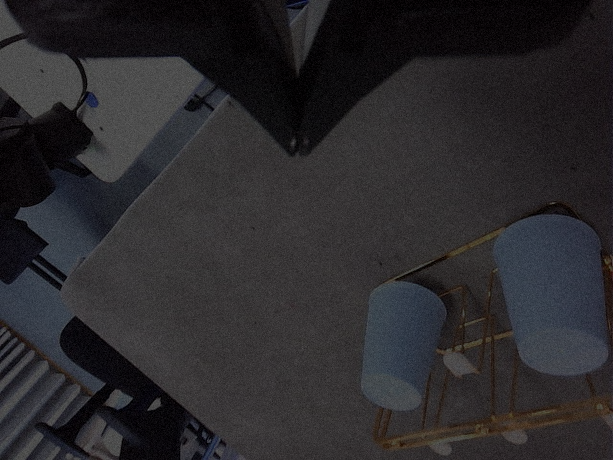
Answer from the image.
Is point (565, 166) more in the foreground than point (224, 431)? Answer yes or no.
Yes
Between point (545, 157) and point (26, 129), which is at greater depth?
Point (26, 129)
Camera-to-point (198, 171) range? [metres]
Approximately 0.529 m
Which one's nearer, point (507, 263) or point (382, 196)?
Point (507, 263)
